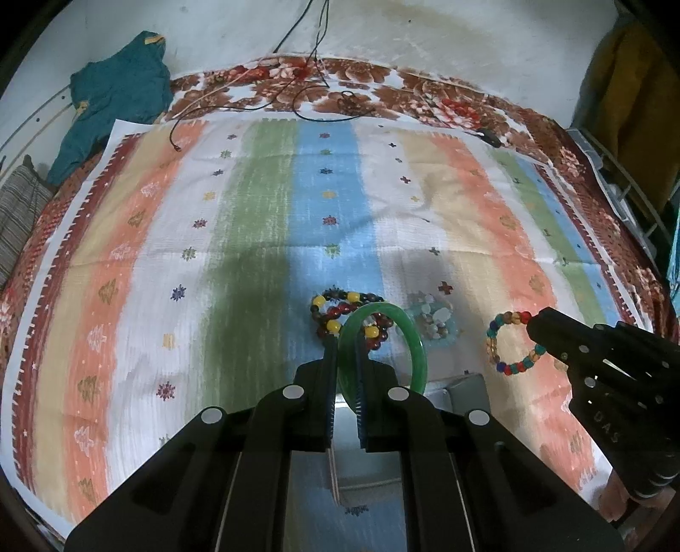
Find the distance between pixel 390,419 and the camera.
Looking through the camera, pixel 390,419 is about 71 millimeters away.
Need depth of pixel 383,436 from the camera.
The camera's distance to pixel 383,436 comes out to 65 millimeters.
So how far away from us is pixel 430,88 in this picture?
The distance between the lens and pixel 430,88 is 648 millimeters.
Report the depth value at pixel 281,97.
Looking through the camera, pixel 281,97 is about 564 millimeters away.
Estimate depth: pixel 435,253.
Measured from the camera, pixel 435,253 is 347 millimeters away.
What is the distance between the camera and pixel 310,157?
The camera's distance to pixel 310,157 comes out to 433 millimeters.
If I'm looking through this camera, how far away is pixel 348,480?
Along the camera's viewing axis, pixel 348,480 is 193 millimeters out.
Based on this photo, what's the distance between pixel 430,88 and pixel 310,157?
A straight line from pixel 430,88 to pixel 310,157 would be 568 millimeters long.
